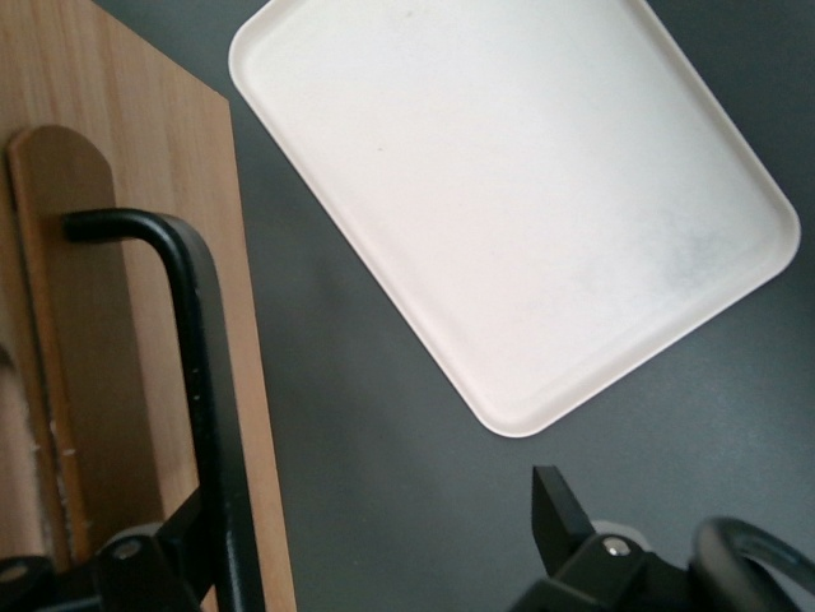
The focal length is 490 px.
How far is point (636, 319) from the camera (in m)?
0.37
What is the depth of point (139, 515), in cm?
13.8
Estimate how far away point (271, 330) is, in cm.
39.8
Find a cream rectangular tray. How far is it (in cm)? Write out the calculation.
Position in the image: (527, 165)
Edges: (361, 255), (667, 34)
Apparent size = sqrt((667 - 361)^2 + (255 - 34)^2) = 377 px
True size: about 27.0 cm
Distance = focal length * true size / apparent size = 490 * 27.0 / 377 = 35.1 cm
